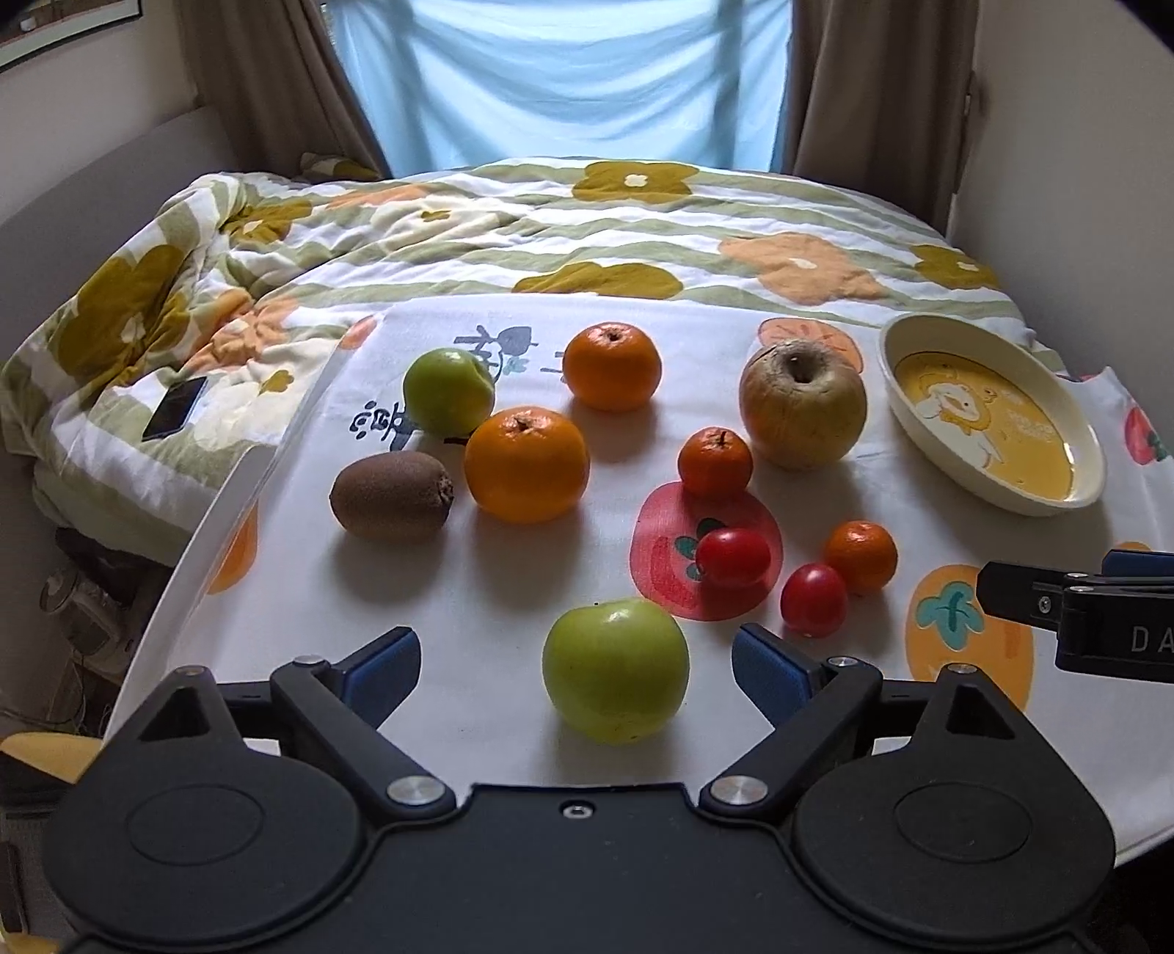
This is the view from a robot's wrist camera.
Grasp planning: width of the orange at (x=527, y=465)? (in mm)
approximately 59 mm
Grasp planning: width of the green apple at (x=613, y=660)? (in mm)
approximately 52 mm
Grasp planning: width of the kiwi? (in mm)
approximately 45 mm
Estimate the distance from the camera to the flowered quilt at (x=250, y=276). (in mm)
approximately 856 mm
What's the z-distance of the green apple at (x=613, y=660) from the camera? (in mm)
approximately 181 mm
